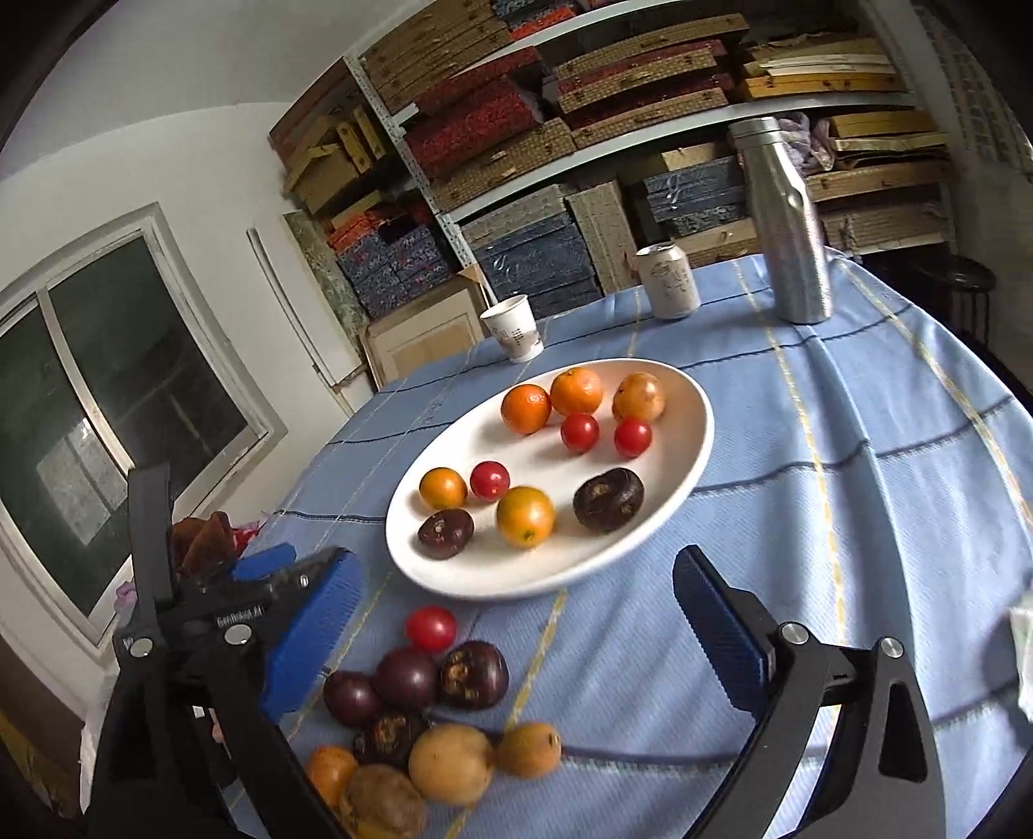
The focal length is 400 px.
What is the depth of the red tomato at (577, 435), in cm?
30.2
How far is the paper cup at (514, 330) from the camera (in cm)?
54.9
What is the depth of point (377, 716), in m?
0.171
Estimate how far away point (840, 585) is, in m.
0.132
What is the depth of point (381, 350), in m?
1.599
